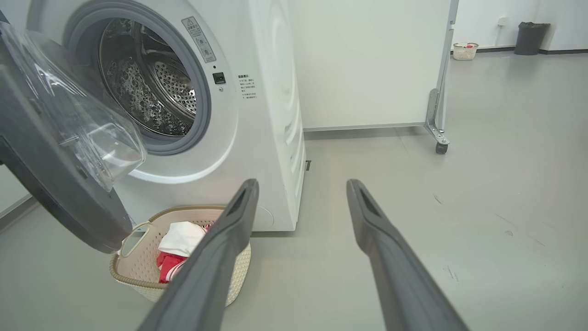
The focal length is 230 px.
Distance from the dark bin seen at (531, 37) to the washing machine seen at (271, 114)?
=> 123.2 inches
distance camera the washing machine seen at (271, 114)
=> 18.9 inches
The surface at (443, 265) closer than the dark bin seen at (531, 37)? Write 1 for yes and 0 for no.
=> 1
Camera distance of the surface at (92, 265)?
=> 28.1 inches
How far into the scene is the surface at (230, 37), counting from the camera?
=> 15.7 inches
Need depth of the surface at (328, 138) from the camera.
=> 49.1 inches
